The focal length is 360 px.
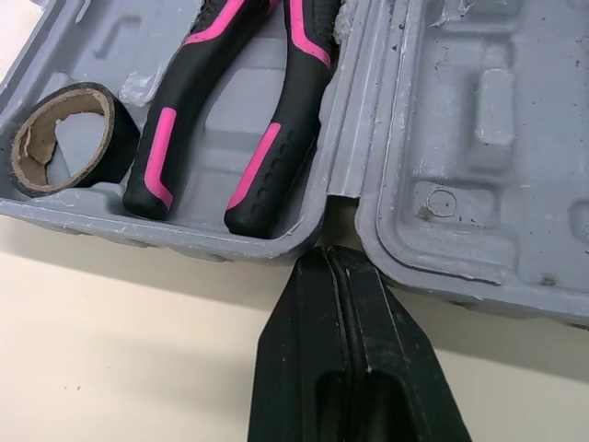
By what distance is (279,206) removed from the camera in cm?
9.5

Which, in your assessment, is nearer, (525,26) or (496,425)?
(496,425)

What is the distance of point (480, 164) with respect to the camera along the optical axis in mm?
93

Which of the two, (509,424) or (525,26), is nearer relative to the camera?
(509,424)

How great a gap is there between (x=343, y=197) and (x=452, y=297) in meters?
0.033

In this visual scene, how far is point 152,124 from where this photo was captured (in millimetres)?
106

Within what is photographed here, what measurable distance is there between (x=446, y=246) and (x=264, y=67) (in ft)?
0.266

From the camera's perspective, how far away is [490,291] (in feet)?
0.235

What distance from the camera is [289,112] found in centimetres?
10.1

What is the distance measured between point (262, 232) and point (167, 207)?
3.2cm

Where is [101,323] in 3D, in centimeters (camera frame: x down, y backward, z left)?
(3.0, -10.6, 5.7)

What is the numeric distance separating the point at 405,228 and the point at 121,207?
7.8 centimetres

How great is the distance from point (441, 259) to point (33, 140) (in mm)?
137

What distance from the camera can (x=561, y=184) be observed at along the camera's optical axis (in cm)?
8.7

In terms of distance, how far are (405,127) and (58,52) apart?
133 millimetres

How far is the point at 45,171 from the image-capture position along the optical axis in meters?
0.127

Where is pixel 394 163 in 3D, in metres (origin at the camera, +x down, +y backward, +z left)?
(-0.014, -0.088, -0.024)

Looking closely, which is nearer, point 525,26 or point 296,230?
point 296,230

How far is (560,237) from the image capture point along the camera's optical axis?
0.272 feet

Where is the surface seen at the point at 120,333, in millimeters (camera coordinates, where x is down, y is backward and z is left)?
(33, -104, 51)

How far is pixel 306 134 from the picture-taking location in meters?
0.100
